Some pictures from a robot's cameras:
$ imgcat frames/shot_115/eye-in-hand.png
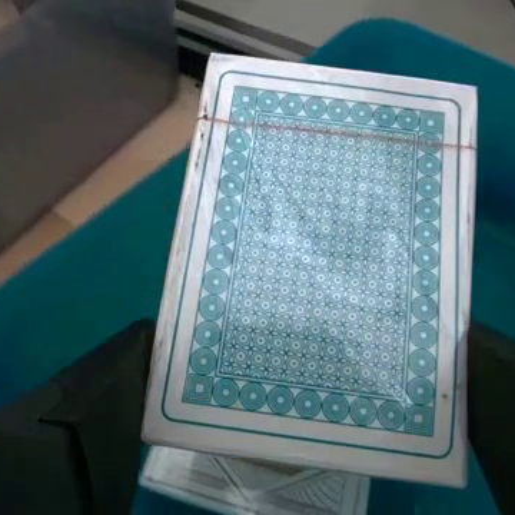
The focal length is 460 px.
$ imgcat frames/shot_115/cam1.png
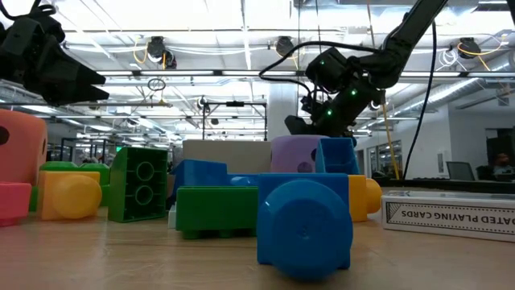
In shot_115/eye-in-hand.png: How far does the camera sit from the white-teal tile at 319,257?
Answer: 95 millimeters
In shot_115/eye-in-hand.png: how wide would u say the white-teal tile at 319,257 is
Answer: 62 millimeters
